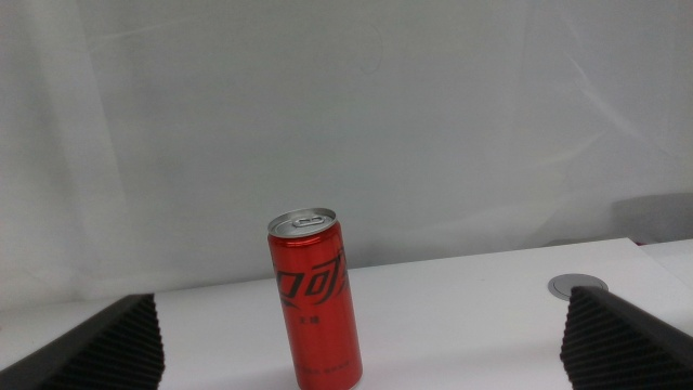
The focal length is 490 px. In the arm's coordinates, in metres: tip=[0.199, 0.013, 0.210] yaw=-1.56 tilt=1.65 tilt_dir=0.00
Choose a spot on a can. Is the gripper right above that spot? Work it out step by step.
Can: at (316, 298)
Spot straight below the gripper: below the picture
Error right in the picture ~ -0.041 m
Error up in the picture ~ 0.219 m
Picture right, in the arm's axes = (cos(yaw), sin(yaw)) = (cos(-1.56), sin(-1.56)) = (0.011, -1.000)
Picture up, in the arm's axes = (-sin(yaw), cos(yaw)) = (1.000, 0.011)
Move = error right * picture right + error up * picture up = -0.041 * (0.011, -1.000) + 0.219 * (1.000, 0.011) = (0.219, 0.043) m
Target = tip + move = (0.199, 0.013) + (0.219, 0.043) = (0.418, 0.056) m
Distance to move = sqrt(0.219**2 + 0.043**2) = 0.223 m
Lined up (within 0.02 m)? 0.223 >= 0.02, so no
